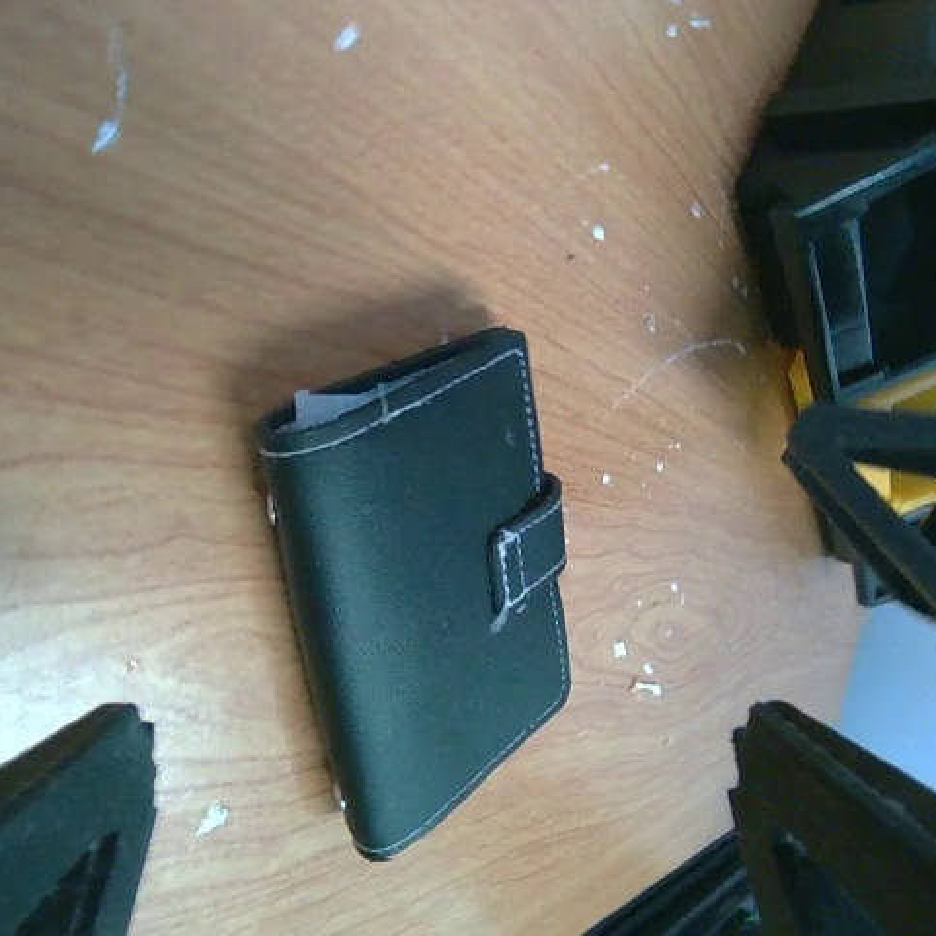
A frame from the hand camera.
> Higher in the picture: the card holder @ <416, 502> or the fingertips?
The card holder @ <416, 502> is higher in the picture.
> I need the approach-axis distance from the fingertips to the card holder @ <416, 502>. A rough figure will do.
Still 0.06 meters.
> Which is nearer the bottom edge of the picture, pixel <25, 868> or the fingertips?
Pixel <25, 868> is closer to the bottom edge than the fingertips.
